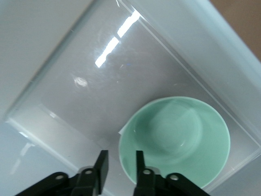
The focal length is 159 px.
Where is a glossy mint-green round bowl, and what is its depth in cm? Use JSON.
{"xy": [179, 139], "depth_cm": 21.6}
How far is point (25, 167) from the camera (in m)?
0.210
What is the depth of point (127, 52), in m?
0.185
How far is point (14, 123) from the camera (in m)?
0.211
